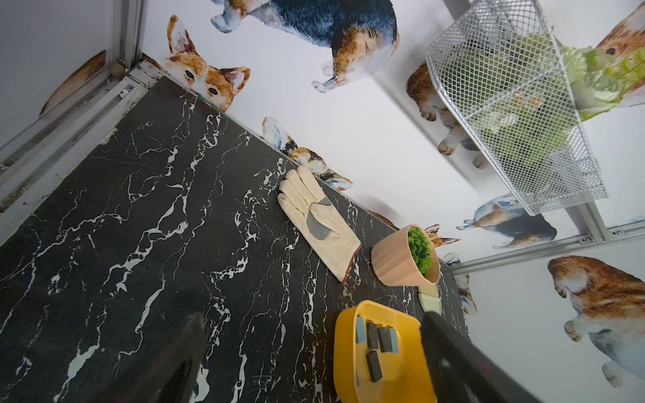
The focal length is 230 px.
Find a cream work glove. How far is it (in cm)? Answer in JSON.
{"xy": [312, 213], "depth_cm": 50.5}
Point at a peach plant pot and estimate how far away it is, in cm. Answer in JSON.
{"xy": [393, 262], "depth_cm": 52.2}
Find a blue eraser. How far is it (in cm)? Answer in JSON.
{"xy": [361, 338], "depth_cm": 45.7}
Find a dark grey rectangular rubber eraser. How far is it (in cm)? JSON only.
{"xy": [373, 356], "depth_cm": 45.4}
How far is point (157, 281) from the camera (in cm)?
29.2
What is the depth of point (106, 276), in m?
0.264
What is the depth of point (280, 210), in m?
0.467
